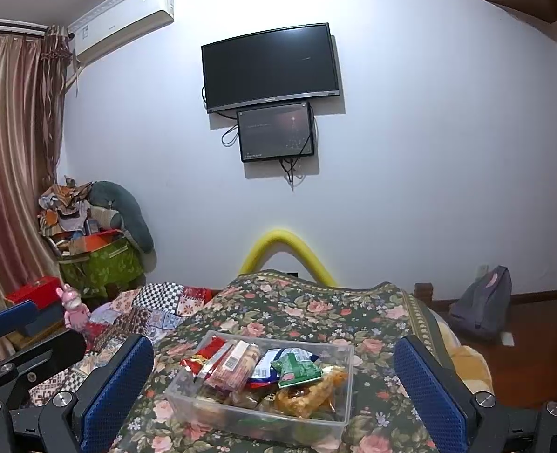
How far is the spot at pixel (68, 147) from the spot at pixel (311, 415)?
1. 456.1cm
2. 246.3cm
2.
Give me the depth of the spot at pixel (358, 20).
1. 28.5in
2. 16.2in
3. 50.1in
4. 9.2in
3.
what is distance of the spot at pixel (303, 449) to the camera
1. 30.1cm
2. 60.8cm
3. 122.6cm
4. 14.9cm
1.
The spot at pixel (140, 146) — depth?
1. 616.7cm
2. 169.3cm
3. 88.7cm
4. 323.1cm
2.
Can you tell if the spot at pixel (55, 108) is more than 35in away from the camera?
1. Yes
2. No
1.
